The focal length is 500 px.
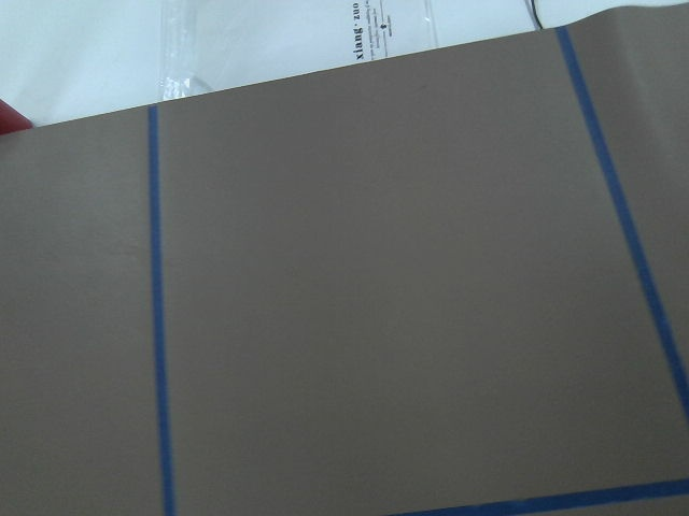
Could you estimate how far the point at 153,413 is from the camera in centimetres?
41.9

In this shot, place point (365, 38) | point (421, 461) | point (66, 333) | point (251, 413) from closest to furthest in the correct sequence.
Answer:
point (421, 461) → point (251, 413) → point (66, 333) → point (365, 38)

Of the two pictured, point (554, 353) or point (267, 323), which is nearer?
point (554, 353)

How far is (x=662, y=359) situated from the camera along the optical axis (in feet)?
1.22

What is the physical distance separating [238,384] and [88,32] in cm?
55.4

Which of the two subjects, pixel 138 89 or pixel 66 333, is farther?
pixel 138 89

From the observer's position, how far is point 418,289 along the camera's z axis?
41.5 cm

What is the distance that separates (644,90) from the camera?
434 millimetres

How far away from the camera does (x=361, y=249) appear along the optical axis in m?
0.43

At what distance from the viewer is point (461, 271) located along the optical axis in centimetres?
41.4

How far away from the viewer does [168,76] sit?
0.64 m

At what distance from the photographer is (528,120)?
17.40 inches

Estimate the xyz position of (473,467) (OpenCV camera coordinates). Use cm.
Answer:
(9.5, 15.4, 37.2)

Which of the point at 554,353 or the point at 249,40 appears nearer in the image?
the point at 554,353

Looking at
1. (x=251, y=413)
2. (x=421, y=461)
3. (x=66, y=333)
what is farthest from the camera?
(x=66, y=333)

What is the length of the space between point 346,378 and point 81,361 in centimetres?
23.7

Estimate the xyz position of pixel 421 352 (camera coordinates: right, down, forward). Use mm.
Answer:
(61, 73, 401)

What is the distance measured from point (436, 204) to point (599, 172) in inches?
5.40

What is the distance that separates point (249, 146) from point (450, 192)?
19.4cm

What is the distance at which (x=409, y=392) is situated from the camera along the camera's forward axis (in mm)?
393

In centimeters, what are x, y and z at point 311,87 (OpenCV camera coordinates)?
(-3.2, -16.8, 48.5)

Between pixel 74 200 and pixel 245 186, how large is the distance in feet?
0.57

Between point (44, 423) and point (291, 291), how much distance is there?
0.792 ft
